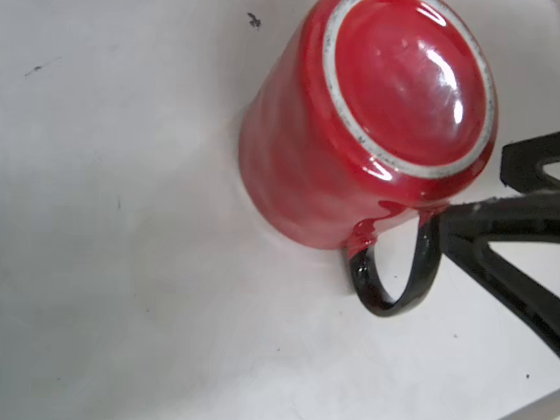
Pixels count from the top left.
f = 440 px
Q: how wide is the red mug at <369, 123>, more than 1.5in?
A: Yes
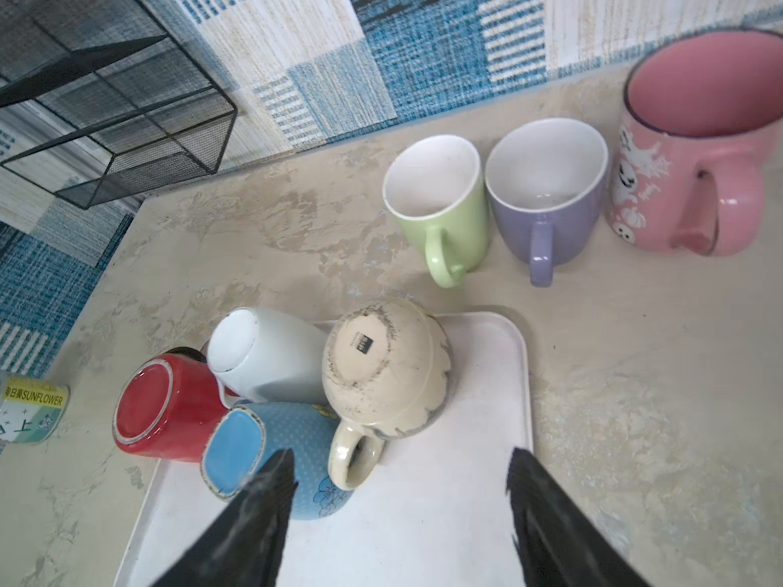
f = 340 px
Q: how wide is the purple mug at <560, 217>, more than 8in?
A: No
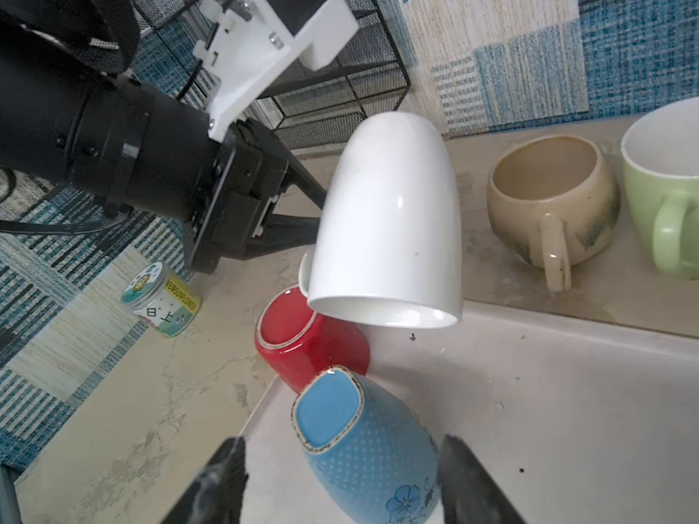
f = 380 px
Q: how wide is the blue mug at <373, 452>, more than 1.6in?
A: Yes
